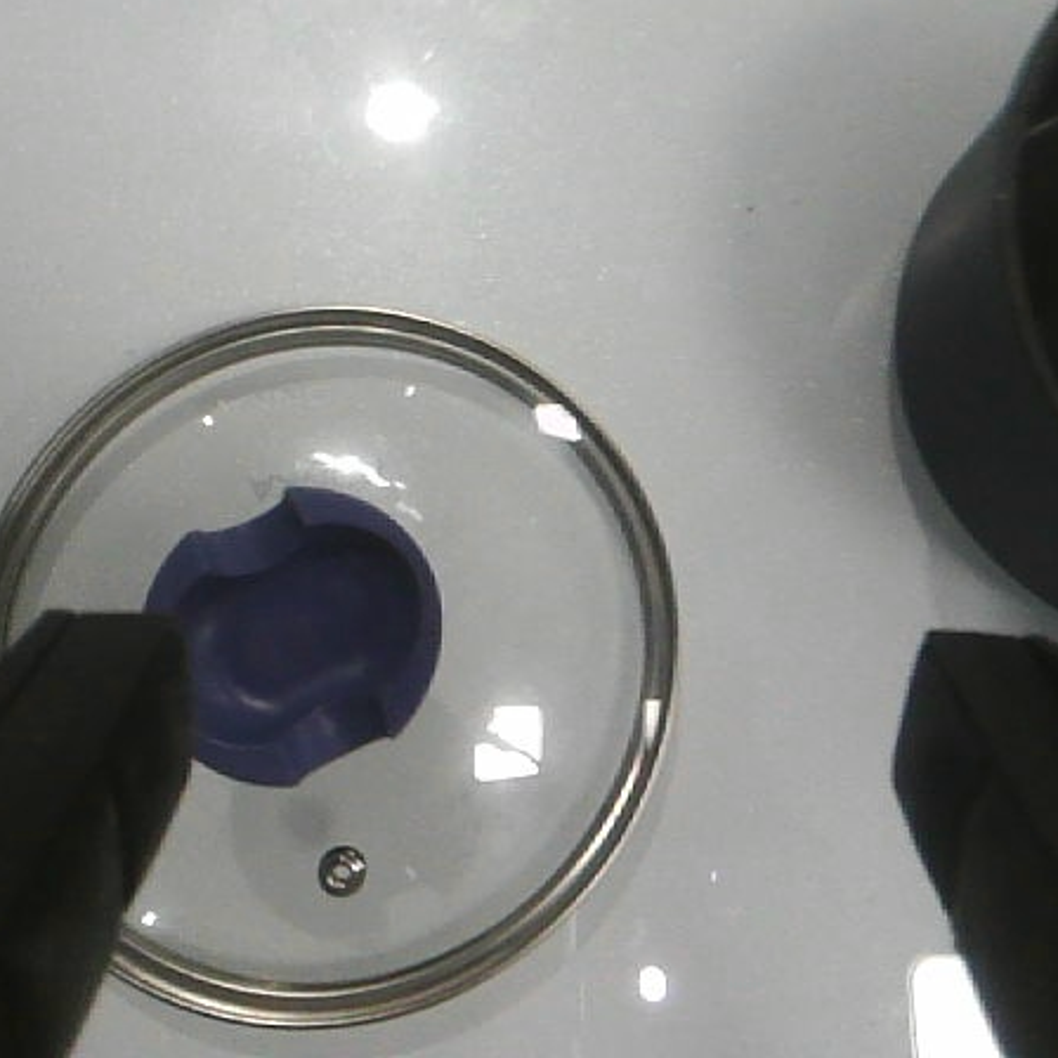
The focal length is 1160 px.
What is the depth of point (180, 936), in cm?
27.5
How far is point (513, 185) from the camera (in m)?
0.318
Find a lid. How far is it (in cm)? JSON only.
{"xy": [393, 527], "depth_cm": 24.1}
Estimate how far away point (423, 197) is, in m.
0.317
